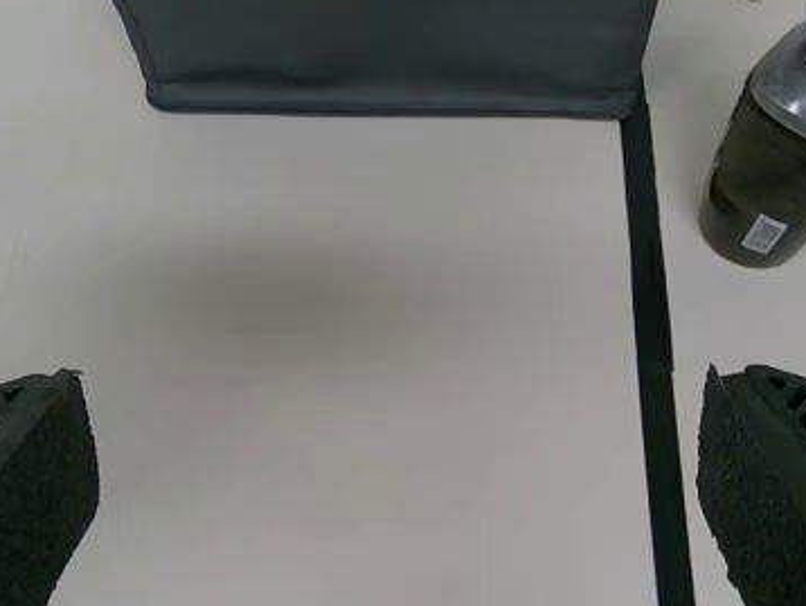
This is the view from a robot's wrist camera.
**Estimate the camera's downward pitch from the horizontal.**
approx. 63 degrees

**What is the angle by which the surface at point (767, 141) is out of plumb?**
approx. 1 degree

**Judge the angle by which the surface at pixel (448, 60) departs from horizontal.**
approx. 89 degrees

